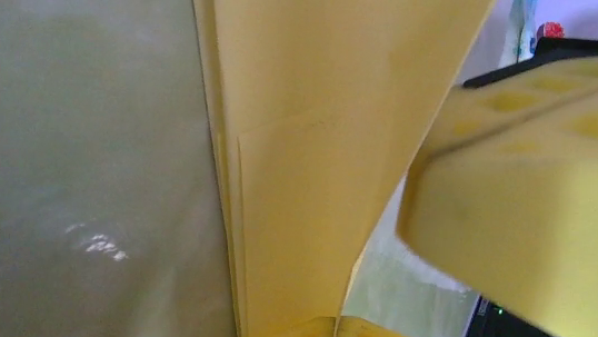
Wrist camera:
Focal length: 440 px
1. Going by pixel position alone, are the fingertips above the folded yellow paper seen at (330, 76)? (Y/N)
N
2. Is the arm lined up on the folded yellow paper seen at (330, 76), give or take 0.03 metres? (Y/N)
N
